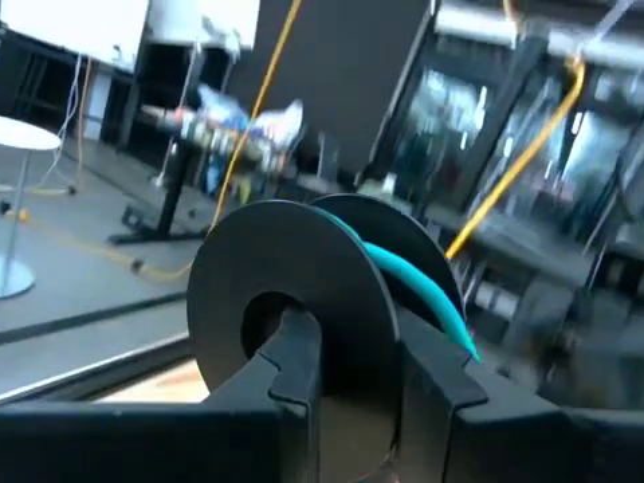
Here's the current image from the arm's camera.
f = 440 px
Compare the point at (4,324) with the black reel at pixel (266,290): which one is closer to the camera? The black reel at pixel (266,290).
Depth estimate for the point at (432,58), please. 318 centimetres.
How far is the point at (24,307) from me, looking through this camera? 171 centimetres.
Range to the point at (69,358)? 153 centimetres.
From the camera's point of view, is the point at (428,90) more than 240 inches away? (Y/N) N.
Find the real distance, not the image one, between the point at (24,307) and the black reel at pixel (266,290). 202 centimetres.
